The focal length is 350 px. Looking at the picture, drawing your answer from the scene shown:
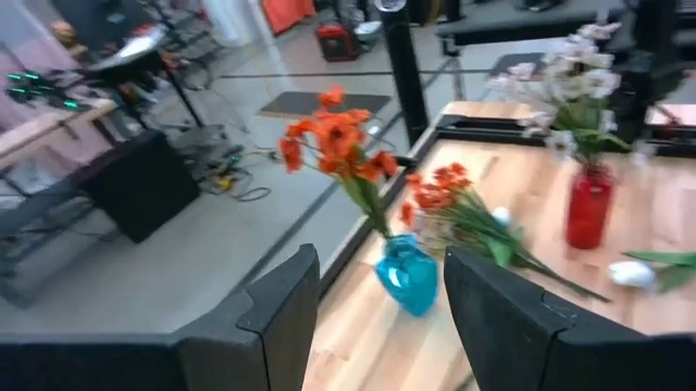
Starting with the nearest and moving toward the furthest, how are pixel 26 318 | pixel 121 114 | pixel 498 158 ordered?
pixel 498 158
pixel 26 318
pixel 121 114

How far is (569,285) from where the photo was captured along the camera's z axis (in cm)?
48.4

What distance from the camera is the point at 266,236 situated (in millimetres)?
2105

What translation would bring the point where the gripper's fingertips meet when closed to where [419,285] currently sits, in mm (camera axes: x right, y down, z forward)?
(81, 97, 362)

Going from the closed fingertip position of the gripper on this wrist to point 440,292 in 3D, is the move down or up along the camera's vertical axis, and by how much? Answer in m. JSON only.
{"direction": "down", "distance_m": 0.124}

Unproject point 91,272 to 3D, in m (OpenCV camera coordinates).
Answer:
(-1.741, 0.493, 2.340)

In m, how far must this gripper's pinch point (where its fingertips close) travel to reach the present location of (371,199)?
0.295

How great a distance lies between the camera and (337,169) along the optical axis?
0.369 meters

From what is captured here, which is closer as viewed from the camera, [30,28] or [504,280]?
[504,280]

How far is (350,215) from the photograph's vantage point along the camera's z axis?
2028 millimetres

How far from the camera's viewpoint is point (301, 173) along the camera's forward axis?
2.518 metres

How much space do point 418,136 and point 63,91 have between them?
8.032 ft

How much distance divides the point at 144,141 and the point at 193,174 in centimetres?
59.5

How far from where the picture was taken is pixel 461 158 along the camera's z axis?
30.36 inches

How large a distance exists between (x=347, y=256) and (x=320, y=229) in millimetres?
1385

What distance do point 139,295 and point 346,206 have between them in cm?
130.7

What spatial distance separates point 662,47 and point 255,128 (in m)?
3.107

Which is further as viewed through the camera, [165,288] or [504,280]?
[165,288]

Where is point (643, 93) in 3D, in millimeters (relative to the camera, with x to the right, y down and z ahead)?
(468, -168, 558)

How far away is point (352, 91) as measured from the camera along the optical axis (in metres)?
3.303

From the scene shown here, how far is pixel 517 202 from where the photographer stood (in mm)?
629

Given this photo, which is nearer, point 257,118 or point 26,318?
point 26,318

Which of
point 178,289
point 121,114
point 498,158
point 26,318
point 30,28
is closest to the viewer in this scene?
point 498,158

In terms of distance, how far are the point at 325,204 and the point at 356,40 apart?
2450 millimetres

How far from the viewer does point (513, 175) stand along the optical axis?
0.683m

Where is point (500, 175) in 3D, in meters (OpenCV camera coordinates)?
(0.296, -0.046, 0.695)

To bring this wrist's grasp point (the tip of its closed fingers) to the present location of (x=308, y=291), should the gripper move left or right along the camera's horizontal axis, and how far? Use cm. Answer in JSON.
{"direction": "left", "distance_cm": 2.1}
